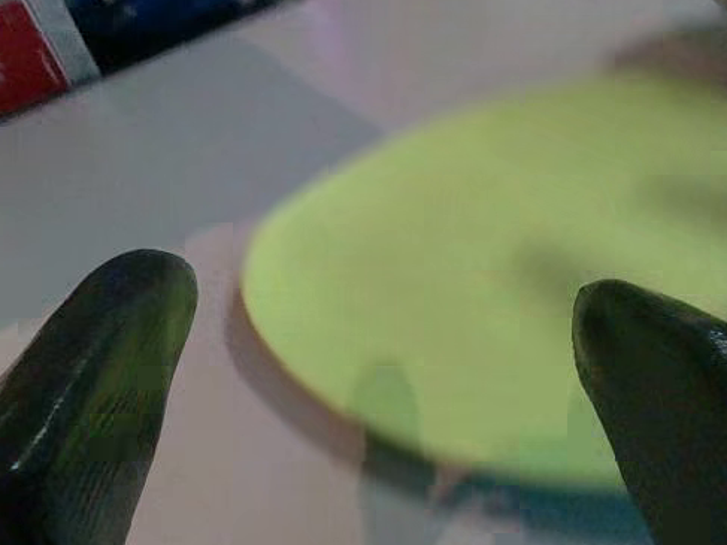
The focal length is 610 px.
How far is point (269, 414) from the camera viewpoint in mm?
210

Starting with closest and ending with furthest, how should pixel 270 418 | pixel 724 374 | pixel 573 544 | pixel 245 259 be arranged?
pixel 724 374 → pixel 573 544 → pixel 270 418 → pixel 245 259

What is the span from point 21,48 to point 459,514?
0.651 metres

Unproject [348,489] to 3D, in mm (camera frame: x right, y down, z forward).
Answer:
(-5, 65, 184)

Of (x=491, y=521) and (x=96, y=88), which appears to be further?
(x=96, y=88)

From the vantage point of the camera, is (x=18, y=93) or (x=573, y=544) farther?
(x=18, y=93)

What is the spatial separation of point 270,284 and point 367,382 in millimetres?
69

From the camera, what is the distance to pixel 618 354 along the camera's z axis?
0.091 m

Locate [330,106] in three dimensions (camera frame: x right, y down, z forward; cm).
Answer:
(-2.3, -11.3, 40.8)

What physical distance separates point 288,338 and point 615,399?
146 mm

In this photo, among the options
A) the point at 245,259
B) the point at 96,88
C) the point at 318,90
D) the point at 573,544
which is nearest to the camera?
the point at 573,544

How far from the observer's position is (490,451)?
176 mm

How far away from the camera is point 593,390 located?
0.325 ft

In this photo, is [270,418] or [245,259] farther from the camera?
[245,259]

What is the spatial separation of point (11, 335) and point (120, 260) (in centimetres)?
24.3

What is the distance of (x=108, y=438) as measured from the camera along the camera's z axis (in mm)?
69

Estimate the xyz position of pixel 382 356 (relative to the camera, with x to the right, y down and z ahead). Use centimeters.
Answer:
(0.6, 2.9, 21.3)

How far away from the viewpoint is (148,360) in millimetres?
81

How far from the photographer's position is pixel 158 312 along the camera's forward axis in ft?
0.275

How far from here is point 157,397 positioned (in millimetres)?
86

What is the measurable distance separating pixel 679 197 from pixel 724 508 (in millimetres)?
206

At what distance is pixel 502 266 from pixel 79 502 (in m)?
0.201

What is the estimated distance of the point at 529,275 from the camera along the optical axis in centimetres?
23.6
